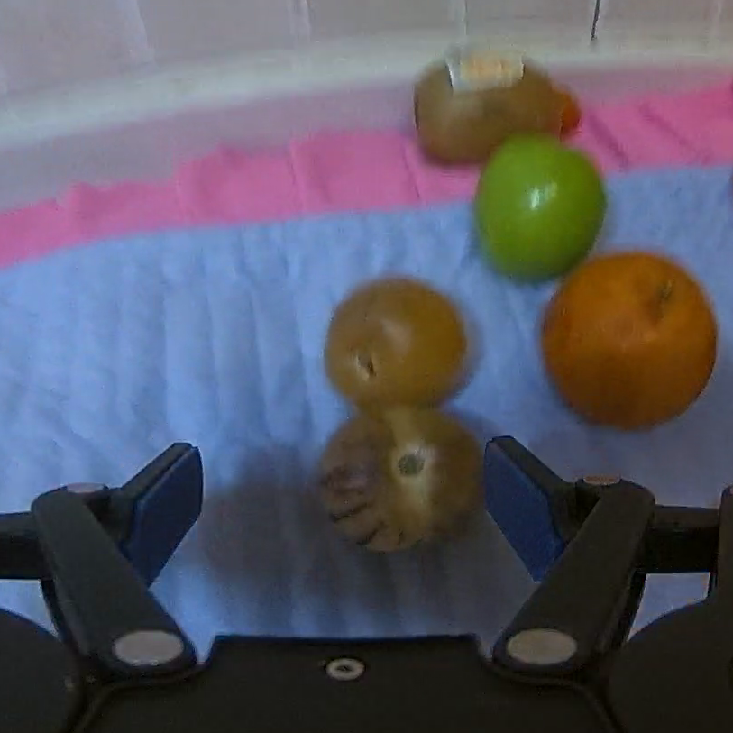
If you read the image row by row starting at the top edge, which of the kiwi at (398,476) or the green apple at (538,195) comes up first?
the green apple
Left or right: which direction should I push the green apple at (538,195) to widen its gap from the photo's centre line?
right
